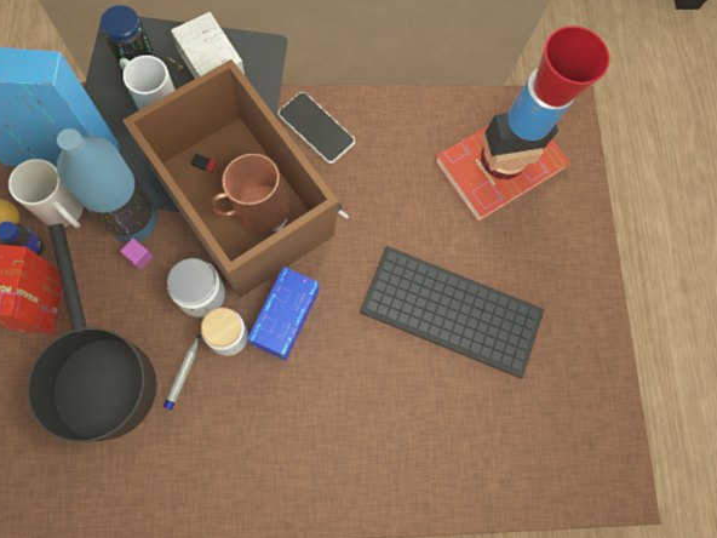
(1) depth of the marker located at (182,376)
a. 1.05 m b. 2.83 m c. 1.73 m d. 0.64 m
Solution: a
(2) Determine the distance from the pot located at (87,372) to the bottle located at (105,185).
a. 0.13 m b. 0.55 m c. 0.21 m d. 0.34 m
Solution: d
(3) The bottle located at (105,185) is how far from the camera?
a. 2.35 m b. 0.90 m c. 1.45 m
Solution: b
(4) Depth ordering question: the phone located at (316,127) in front of the spot at pixel (453,59) relative to the camera?
a. Yes b. No
Solution: a
(5) How far does the marker located at (182,376) sit from the phone located at (316,127)?
a. 0.91 m b. 0.51 m
Solution: b
(6) What's the depth to the pot located at (87,372)?
a. 0.67 m b. 1.05 m c. 1.65 m
Solution: b
(7) Can you tell how far the spot at pixel (118,139) is from the camera?
a. 0.69 m b. 1.96 m c. 0.41 m d. 1.16 m
Solution: d
(8) Is the spot at pixel (380,297) less than 2.5 m from the camera?
a. No b. Yes
Solution: b
